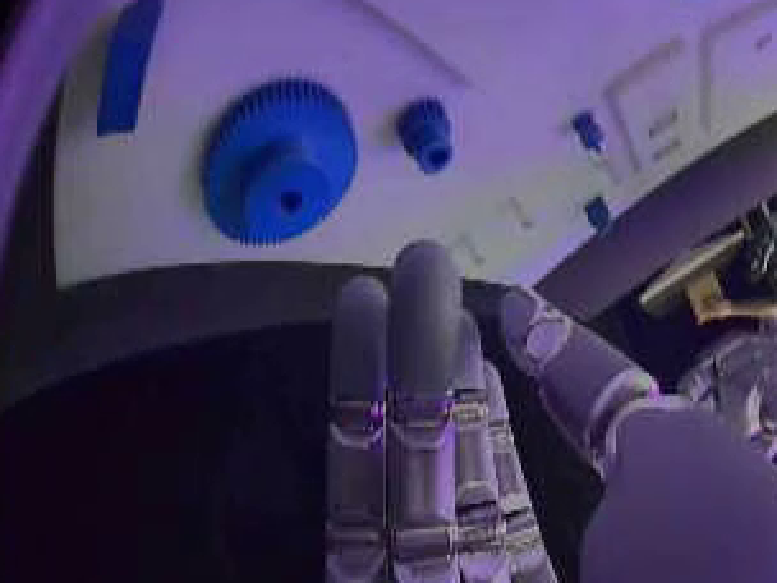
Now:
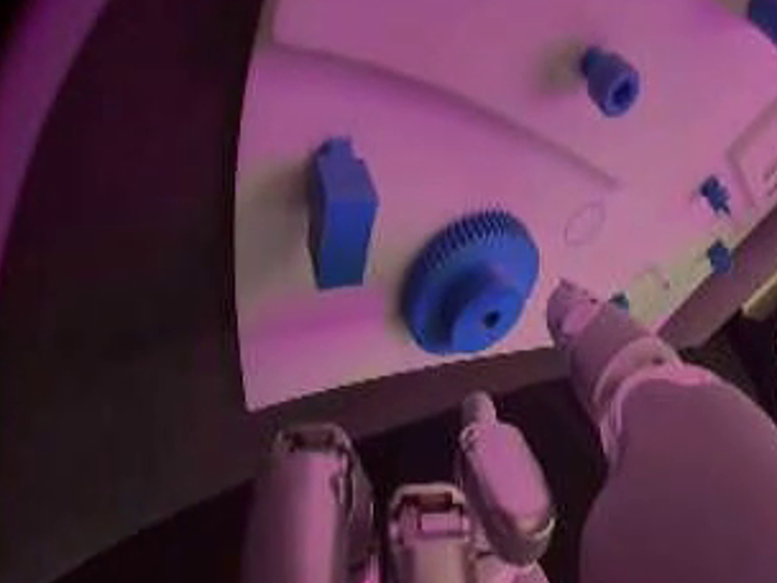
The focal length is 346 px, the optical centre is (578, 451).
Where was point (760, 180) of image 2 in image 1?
[645, 136]
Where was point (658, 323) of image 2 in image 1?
[531, 277]
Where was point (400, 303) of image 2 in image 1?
[202, 175]
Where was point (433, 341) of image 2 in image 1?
[228, 221]
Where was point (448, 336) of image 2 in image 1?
[242, 215]
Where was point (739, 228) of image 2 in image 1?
[621, 189]
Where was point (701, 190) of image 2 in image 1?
[573, 124]
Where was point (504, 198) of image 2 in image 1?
[318, 67]
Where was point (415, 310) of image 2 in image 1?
[207, 180]
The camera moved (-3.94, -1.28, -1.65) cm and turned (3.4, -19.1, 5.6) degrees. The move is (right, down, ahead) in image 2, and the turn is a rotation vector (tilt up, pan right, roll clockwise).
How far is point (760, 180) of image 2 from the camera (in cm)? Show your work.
In image 1: (645, 136)
Lens distortion: too large to triangulate
Depth by eye ≈ 20.2 cm
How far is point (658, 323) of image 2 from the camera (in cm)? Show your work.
In image 1: (531, 277)
Lens distortion: too large to triangulate
Depth by eye ≈ 38.1 cm
